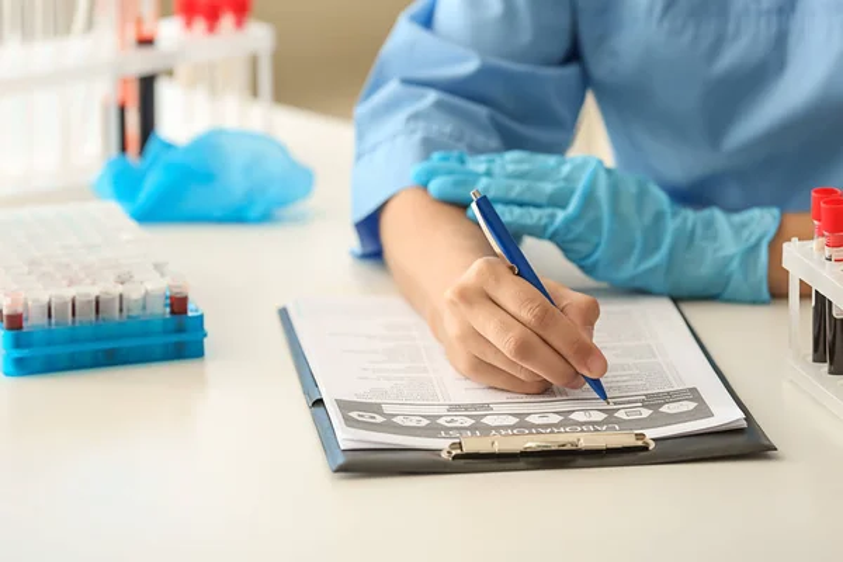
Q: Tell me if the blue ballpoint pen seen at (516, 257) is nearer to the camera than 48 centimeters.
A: No
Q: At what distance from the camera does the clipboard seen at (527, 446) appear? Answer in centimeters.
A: 88 centimeters
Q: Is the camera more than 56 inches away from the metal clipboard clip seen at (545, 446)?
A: No
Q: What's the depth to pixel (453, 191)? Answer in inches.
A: 43 inches
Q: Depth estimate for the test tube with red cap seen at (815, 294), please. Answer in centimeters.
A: 95 centimeters
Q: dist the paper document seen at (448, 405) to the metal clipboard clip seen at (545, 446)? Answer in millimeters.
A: 68 millimeters
